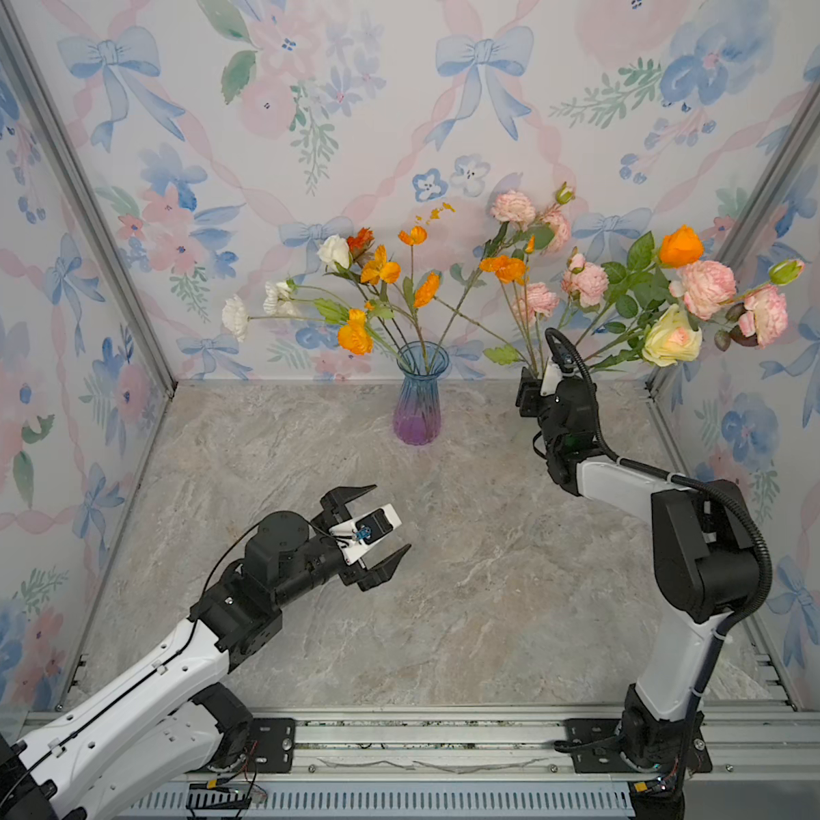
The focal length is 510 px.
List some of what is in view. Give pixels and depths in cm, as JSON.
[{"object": "pink carnation flower spray", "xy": [552, 233], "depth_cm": 91.0}, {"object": "blue purple glass vase", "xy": [417, 421], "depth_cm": 108.3}, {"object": "white lisianthus flower stem", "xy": [283, 298], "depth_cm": 81.3}, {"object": "orange-red gerbera flower stem", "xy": [359, 247], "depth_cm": 88.3}, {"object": "white rose flower stem", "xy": [335, 251], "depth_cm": 83.8}]
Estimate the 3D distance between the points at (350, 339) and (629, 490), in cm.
44.0
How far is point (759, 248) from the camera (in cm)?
94.2
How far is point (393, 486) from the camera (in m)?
1.056
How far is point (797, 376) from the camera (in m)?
0.851
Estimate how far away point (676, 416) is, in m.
1.212
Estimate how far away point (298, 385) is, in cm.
123.1
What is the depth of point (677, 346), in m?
0.651
